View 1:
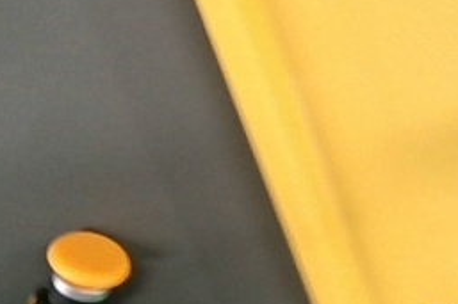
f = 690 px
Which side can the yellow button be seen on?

Left

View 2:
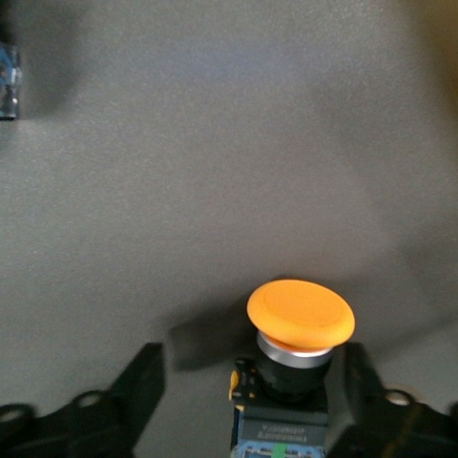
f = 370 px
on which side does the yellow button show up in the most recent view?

Right

